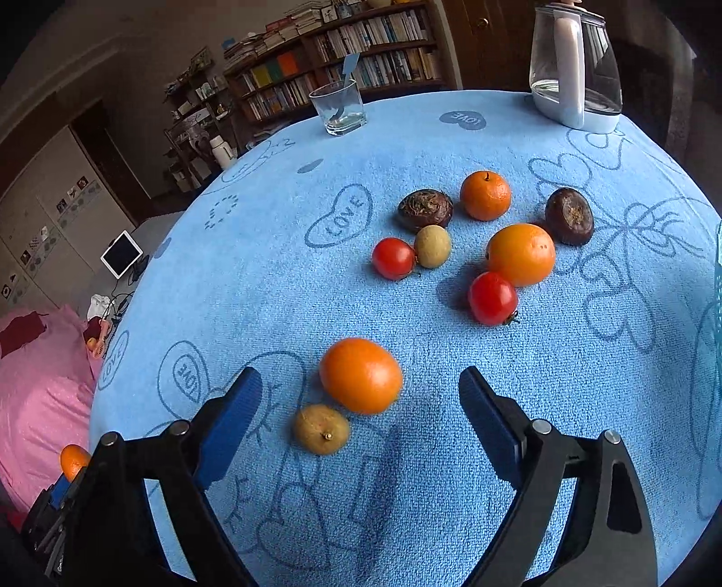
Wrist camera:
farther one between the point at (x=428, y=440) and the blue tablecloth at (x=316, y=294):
the blue tablecloth at (x=316, y=294)
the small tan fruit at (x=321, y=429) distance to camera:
119 mm
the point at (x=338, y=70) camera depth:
1365 mm
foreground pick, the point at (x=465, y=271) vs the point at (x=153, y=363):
the point at (x=465, y=271)
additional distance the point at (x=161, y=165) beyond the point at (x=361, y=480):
2793 mm
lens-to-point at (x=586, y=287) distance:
132 mm
